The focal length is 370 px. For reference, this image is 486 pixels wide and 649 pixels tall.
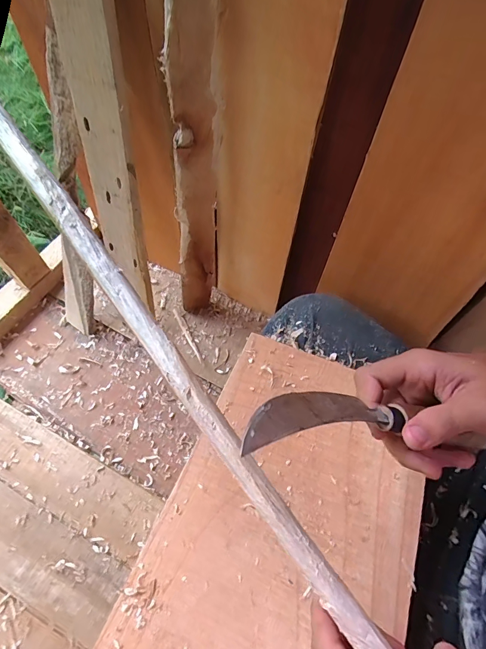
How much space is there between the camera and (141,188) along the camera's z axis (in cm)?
53.9

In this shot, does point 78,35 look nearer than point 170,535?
No

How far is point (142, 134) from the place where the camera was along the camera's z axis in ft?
1.50

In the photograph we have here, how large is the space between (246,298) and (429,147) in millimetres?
385

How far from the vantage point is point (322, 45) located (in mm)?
291

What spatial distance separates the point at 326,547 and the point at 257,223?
36.7cm

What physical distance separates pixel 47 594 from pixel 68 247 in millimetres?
457

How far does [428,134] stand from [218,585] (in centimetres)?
39.5

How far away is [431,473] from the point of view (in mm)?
239

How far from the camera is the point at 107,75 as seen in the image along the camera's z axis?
360mm

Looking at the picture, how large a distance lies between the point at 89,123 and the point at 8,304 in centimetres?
37.1

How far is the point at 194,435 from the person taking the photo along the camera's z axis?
1.868ft

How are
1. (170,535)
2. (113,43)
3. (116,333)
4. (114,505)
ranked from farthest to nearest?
(116,333), (114,505), (113,43), (170,535)

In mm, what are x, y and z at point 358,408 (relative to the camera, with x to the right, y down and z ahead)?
(71, 51, 227)

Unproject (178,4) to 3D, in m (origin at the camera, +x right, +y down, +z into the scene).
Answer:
(-0.051, -0.253, 0.293)

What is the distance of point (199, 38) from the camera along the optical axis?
1.023ft

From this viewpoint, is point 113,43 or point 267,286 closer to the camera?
point 113,43

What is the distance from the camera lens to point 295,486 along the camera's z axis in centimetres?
32.7

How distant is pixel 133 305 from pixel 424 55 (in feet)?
0.93

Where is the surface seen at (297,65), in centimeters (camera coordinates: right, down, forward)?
(4.6, -21.9, 31.4)

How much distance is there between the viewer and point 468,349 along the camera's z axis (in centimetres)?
47.9

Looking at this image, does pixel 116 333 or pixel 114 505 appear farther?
pixel 116 333

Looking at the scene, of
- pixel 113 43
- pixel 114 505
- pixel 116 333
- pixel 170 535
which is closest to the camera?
pixel 170 535
